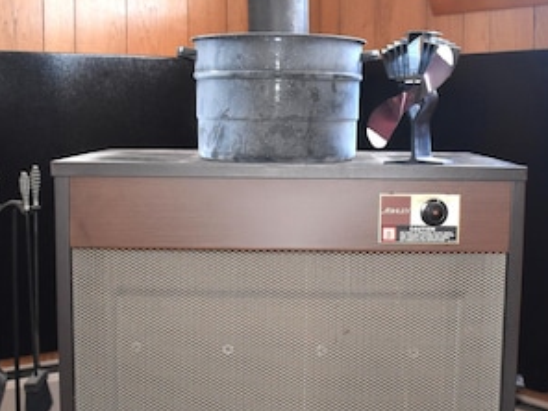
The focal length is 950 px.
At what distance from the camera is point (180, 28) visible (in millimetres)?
2783

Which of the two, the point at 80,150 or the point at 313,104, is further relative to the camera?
the point at 80,150

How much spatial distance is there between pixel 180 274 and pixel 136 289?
8 centimetres

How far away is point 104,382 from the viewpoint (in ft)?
5.27

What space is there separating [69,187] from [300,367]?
49 cm

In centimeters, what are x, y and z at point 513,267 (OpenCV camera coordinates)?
(40, 10, 157)

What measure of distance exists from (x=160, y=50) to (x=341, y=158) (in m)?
1.23

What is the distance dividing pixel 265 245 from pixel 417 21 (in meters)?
1.27

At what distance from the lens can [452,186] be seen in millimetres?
1560

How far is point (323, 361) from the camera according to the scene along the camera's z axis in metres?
1.58

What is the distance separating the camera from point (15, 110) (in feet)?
8.26

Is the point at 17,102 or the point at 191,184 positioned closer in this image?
the point at 191,184

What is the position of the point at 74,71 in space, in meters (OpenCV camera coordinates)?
(-0.54, -0.36, 2.60)

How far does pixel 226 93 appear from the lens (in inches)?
64.1

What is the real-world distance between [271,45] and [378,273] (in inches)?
16.4

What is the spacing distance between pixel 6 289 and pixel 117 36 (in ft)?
2.49

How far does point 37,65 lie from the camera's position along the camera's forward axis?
2.54m

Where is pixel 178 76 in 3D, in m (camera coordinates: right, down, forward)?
(-0.27, -0.37, 2.75)

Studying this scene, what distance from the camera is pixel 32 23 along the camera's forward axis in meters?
2.56

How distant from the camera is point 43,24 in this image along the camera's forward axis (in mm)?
2572
